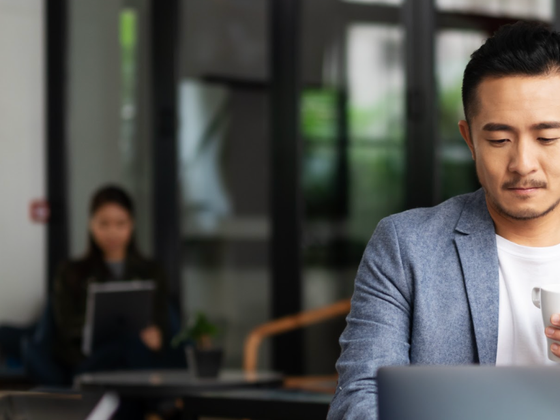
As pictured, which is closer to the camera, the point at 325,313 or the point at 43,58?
the point at 325,313

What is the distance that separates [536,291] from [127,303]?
3.13 meters

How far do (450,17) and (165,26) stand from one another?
77.8 inches

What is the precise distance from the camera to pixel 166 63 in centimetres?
590

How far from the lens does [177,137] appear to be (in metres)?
5.90

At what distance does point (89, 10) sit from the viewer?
6.55 m

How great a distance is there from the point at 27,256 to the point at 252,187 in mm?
1818

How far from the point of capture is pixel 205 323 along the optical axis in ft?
13.0

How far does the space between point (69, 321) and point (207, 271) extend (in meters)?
1.11

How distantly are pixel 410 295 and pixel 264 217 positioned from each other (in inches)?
147

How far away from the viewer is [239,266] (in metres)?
5.67

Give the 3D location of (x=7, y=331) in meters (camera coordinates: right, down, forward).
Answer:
(-1.75, 0.78, 6.07)

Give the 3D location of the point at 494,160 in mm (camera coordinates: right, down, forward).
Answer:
(398, -92, 1742)

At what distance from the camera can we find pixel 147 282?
5085mm

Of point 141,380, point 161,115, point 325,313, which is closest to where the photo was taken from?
point 141,380

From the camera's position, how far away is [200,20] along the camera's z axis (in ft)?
19.0

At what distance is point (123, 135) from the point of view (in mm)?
6312

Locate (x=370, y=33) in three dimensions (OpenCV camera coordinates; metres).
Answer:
(0.48, -0.94, 4.98)

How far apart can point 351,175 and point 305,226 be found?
0.39m

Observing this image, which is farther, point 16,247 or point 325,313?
point 16,247

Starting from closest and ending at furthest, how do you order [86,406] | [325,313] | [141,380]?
1. [86,406]
2. [141,380]
3. [325,313]

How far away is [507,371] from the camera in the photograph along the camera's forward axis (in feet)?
3.93
